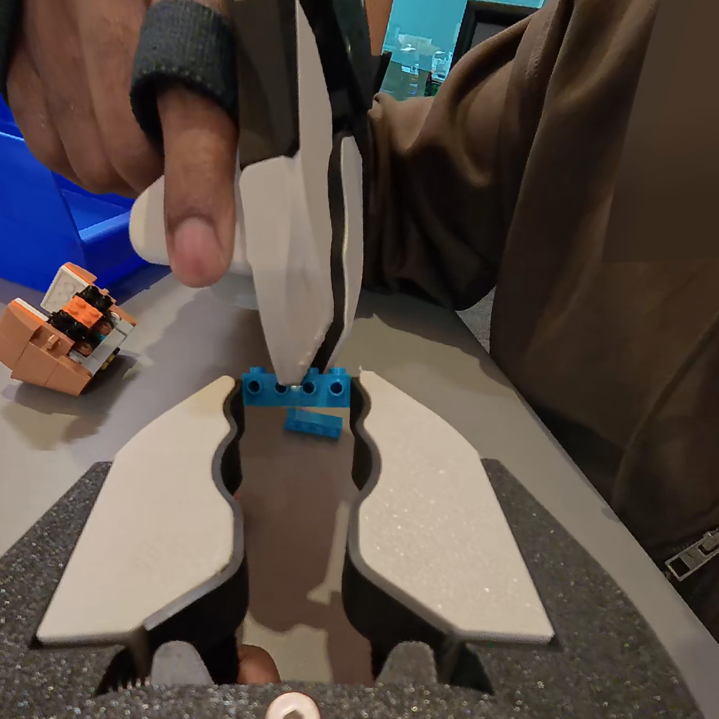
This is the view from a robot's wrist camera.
Compute the norm of the vector from the spot at (204, 86) to the spot at (246, 497). I need it in millimetres. Leave out the unit.

163

Depth estimate for the spot at (463, 220), please. I need it in millimetres. Leave out the unit.

383

Tell me how far into the scene the spot at (216, 397) sits, measured from the camera. I need it in millimetres. Leave out the unit.

110

Report the depth value at the spot at (310, 550). I need it in millimetres. Leave out the unit.

192

Find which of the spot at (90, 34) and the spot at (165, 641) lies farther from the camera.

spot at (90, 34)

